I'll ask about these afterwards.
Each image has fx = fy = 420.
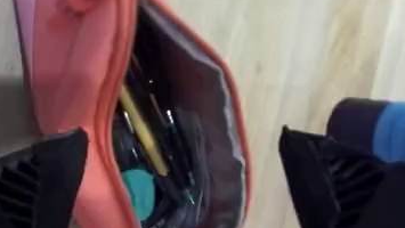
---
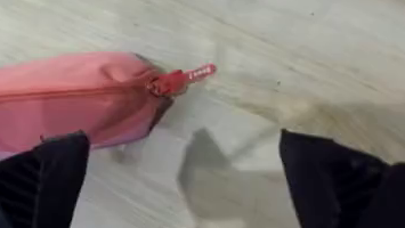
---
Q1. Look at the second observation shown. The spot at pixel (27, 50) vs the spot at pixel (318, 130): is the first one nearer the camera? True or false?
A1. false

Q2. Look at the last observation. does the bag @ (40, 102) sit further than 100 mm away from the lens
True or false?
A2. true

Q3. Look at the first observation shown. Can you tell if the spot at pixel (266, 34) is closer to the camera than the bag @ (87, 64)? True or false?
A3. false

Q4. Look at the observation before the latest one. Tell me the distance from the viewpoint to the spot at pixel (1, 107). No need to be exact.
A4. The camera is separated from the spot at pixel (1, 107) by 274 mm.

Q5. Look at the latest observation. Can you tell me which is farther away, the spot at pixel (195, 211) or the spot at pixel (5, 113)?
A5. Between the spot at pixel (195, 211) and the spot at pixel (5, 113), the object deeper in the scene is the spot at pixel (195, 211).

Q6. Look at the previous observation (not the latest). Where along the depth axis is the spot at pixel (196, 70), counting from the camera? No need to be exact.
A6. The distance between the lens and the spot at pixel (196, 70) is 257 mm.

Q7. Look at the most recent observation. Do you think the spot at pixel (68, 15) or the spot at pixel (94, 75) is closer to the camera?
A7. The nearer to the camera, of the spot at pixel (68, 15) and the spot at pixel (94, 75), is the spot at pixel (94, 75).

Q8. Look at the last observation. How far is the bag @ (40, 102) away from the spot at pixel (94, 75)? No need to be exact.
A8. The spot at pixel (94, 75) lies at a distance from the bag @ (40, 102) of about 44 mm.

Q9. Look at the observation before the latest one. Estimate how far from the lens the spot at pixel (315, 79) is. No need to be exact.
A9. The distance between the lens and the spot at pixel (315, 79) is 438 mm.

